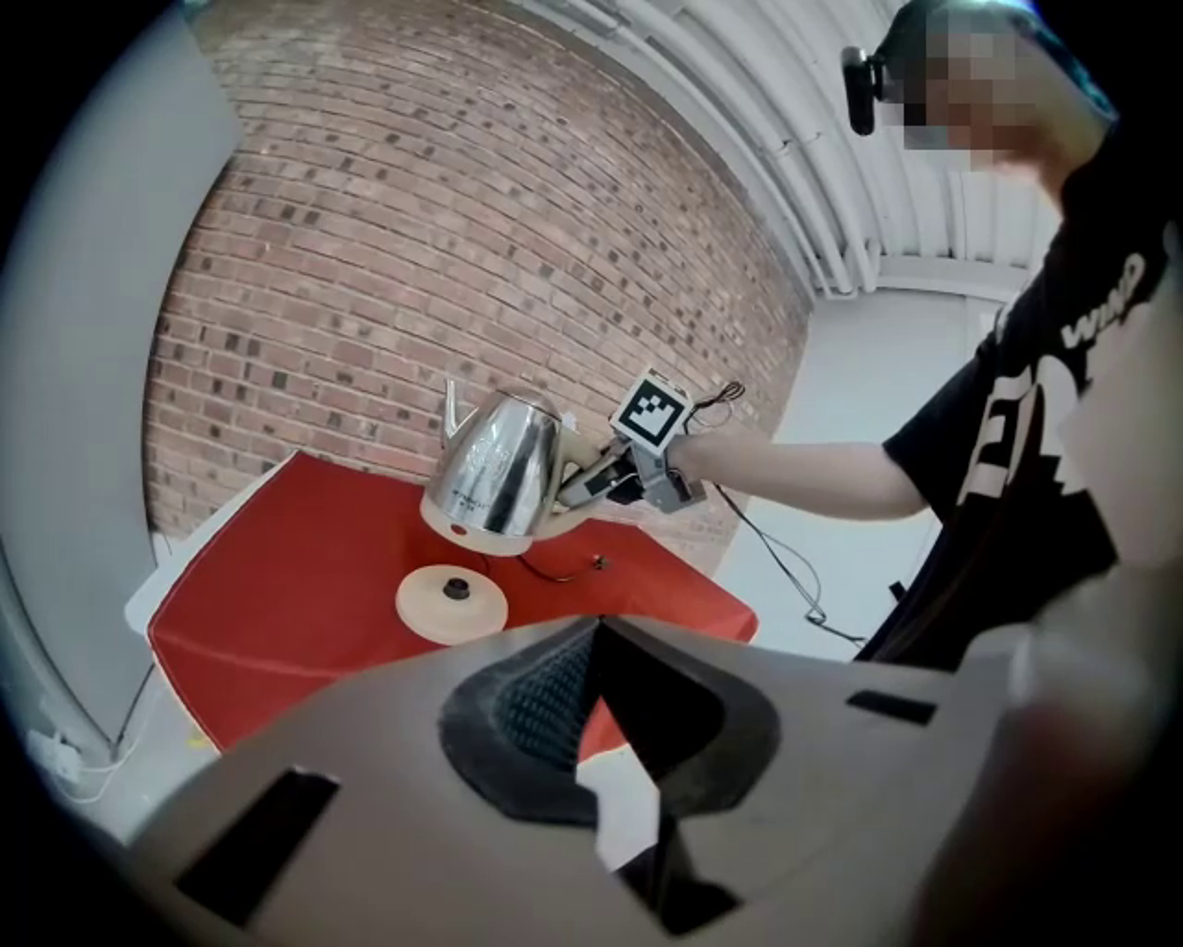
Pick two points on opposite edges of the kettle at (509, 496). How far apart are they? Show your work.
Real span ≈ 19.9 cm
Edge pixels: (497, 556), (533, 390)
Span in pixels = √((533 − 497)² + (556 − 390)²) = 170 px
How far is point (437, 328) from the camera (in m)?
0.64
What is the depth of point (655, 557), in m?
0.91
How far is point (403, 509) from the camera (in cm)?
56.4
